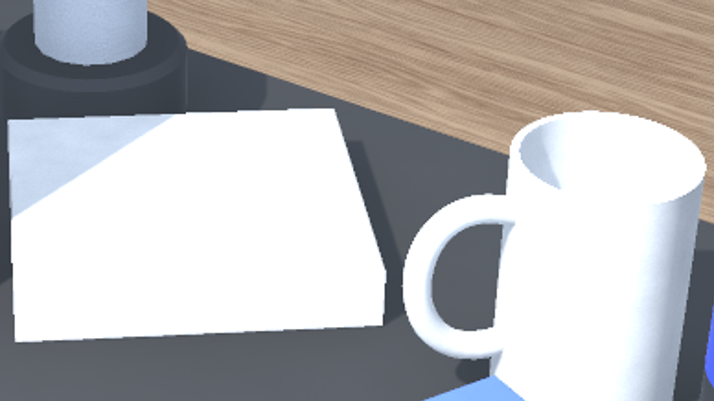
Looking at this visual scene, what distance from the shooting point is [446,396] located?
71.8 centimetres

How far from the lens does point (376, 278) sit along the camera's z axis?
795 millimetres

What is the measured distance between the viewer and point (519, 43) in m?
2.538

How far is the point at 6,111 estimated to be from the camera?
0.919 m

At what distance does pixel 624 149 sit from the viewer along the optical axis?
76.4 centimetres

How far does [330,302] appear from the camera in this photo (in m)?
0.798

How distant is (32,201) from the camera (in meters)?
0.825

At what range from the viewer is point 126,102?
0.901 m
